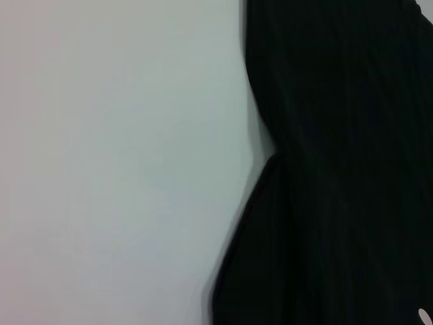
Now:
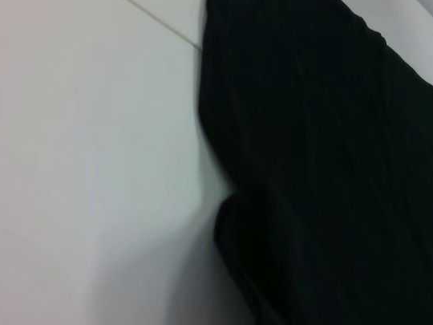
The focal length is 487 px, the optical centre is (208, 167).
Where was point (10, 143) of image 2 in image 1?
[72, 66]
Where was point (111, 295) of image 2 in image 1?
[164, 220]
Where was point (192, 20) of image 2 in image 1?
out of view
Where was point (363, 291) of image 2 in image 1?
[394, 246]
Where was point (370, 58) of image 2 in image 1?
[405, 24]
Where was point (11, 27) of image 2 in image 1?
out of view
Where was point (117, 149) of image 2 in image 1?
[168, 85]
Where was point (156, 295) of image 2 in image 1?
[205, 225]
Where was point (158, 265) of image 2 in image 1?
[206, 198]
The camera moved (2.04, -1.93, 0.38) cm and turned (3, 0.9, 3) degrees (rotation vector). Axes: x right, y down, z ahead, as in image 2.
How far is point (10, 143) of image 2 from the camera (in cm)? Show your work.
In image 1: (72, 66)
Lens distortion: small
Without the rotation = (72, 66) rotated by (-3, -0.9, -3) degrees = (61, 99)
Parallax in x = 61 - 10 = 51 px
Pixels from centre = 61 - 208 = -147 px
Depth = (focal length * move right - pixels from centre * move ahead) / parallax = (487 * 2.04 - (-147) * 0.38) / 51 = (993.48 - (-55.86)) / 51 = 1049.34 / 51 = 20.6 cm
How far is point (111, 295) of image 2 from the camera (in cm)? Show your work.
In image 1: (164, 220)
Lens distortion: small
Without the rotation = (164, 220) rotated by (-3, -0.9, -3) degrees = (159, 249)
Parallax in x = 159 - 111 = 48 px
Pixels from centre = 159 - 208 = -49 px
Depth = (focal length * move right - pixels from centre * move ahead) / parallax = (487 * 2.04 - (-49) * 0.38) / 48 = (993.48 - (-18.62)) / 48 = 1012.1 / 48 = 21.1 cm
